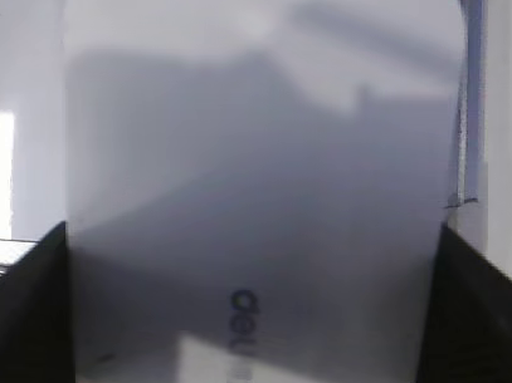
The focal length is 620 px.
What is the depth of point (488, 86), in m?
0.252
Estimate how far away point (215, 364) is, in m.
0.108
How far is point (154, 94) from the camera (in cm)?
9.7
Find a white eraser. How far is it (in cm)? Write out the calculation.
Pixel: (259, 162)
Edges: (69, 190), (447, 190)
Apparent span = 447 − 69 = 378 px
True span ≈ 6.2 cm
Distance from the camera = focal length × true span ÷ apparent span = 620 × 6.2 ÷ 378 = 10.2 cm
